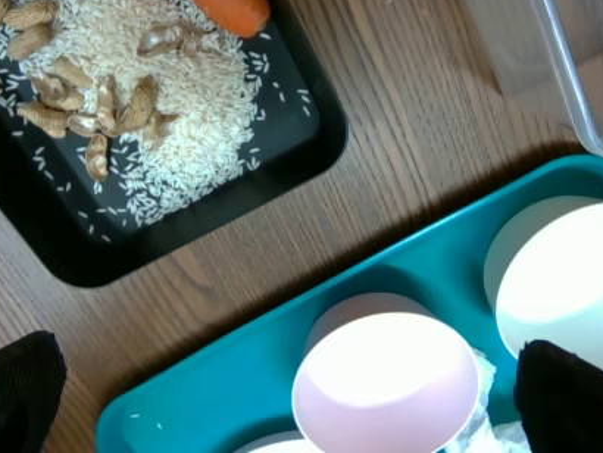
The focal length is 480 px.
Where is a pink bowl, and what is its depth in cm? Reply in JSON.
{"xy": [386, 386], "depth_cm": 35.0}
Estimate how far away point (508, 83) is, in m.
0.289
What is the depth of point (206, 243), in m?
0.312
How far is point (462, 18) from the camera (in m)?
0.276
